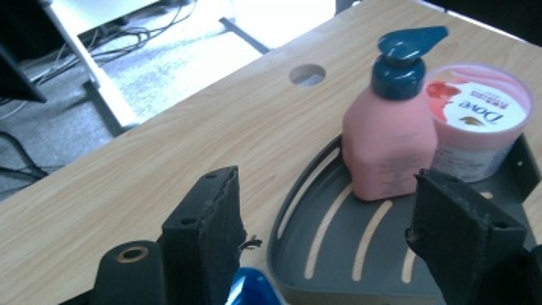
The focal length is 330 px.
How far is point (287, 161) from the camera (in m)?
0.36
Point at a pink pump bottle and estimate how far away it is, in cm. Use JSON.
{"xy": [390, 141], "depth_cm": 25.1}
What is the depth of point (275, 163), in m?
0.36
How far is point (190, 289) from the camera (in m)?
0.07
